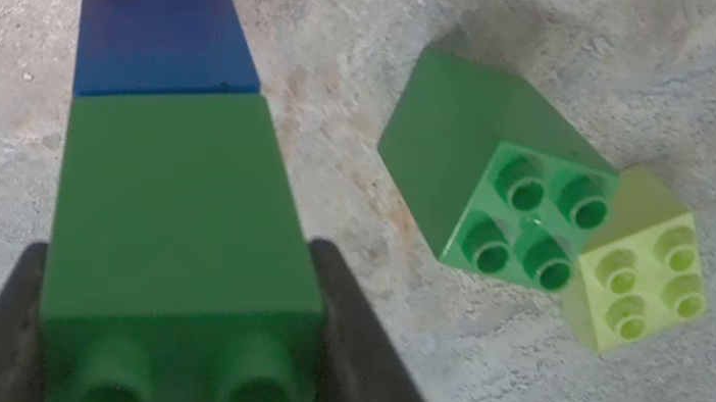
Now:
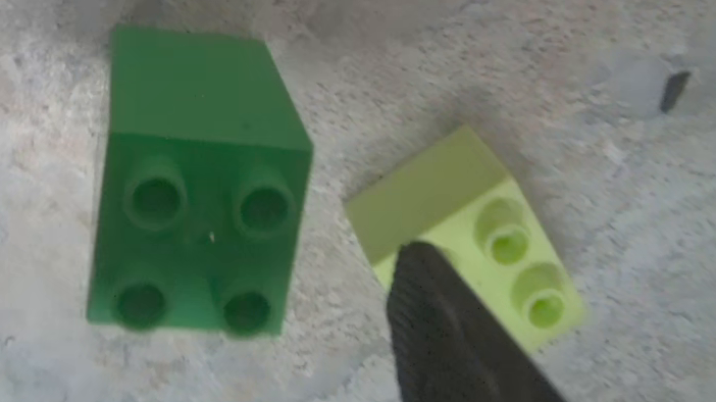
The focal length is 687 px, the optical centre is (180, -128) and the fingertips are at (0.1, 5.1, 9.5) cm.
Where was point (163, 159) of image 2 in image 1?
[533, 168]
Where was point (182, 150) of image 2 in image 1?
[545, 164]
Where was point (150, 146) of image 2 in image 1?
[524, 157]
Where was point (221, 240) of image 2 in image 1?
[556, 228]
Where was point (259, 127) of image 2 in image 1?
[582, 155]
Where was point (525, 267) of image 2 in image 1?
[681, 275]
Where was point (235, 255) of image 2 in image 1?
[561, 240]
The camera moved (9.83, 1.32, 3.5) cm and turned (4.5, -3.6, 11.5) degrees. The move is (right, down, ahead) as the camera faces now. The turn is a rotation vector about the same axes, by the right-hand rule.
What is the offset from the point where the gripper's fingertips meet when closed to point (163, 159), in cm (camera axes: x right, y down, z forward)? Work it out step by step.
Match in image 1: (533, 168)
Lens distortion: small
With the camera's turn undone = (533, 168) rotated by (-4.5, 3.6, -11.5) degrees = (665, 159)
Shift in x = 665 − 163 = 502 px
Pixels from centre = 665 − 180 = 485 px
Depth = (focal length × move right − pixels from centre × move ahead) ÷ shift = (687 × 9.83 − 485 × 3.5) ÷ 502 = (6753.21 − 1697.5) ÷ 502 = 5055.71 ÷ 502 = 10.1 cm
Right of the camera ≈ -0.2 cm
Down from the camera ≈ 3.9 cm
Offset = (right, down, depth) − fingertips = (-0.2, 3.9, 10.1) − (0.1, 5.1, 9.5) = (-0.3, -1.2, 0.6) cm
Would the fingertips close on that exact spot? maybe
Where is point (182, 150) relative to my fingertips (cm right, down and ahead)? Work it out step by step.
Match in image 1: (545, 164)
Lens distortion: small
With the camera's turn undone = (545, 164) rotated by (-4.5, 3.6, -11.5) degrees = (677, 152)
Shift in x = 677 − 182 = 495 px
Pixels from centre = 677 − 180 = 497 px
Depth = (focal length × move right − pixels from centre × move ahead) ÷ shift = (687 × 9.83 − 497 × 3.5) ÷ 495 = (6753.21 − 1739.5) ÷ 495 = 5013.71 ÷ 495 = 10.1 cm
Right of the camera ≈ 0.0 cm
Down from the camera ≈ 3.8 cm
Offset = (right, down, depth) − fingertips = (0.0, 3.8, 10.1) − (0.1, 5.1, 9.5) = (-0.1, -1.3, 0.6) cm
Would the fingertips close on that exact spot? maybe
